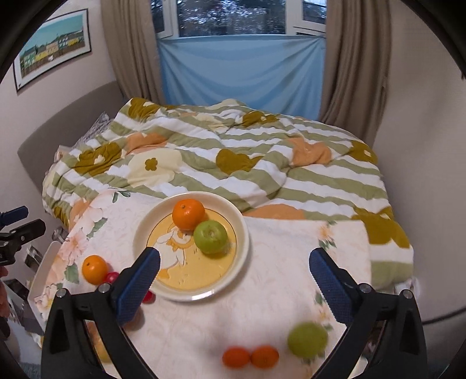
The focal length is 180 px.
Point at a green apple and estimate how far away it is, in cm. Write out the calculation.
Location: (211, 237)
Edge pixels: (206, 220), (214, 253)
Apparent size = sqrt((214 - 206)^2 + (253 - 220)^2) = 34 px
Actual size ≈ 5.2 cm
Distance from the camera = focal length * actual size / apparent size = 180 * 5.2 / 34 = 27.5 cm
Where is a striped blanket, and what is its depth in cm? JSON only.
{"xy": [277, 166], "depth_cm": 65.0}
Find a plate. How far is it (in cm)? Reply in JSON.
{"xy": [190, 275], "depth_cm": 25.5}
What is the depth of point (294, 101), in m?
1.178
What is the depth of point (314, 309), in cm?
21.0
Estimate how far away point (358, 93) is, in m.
0.824
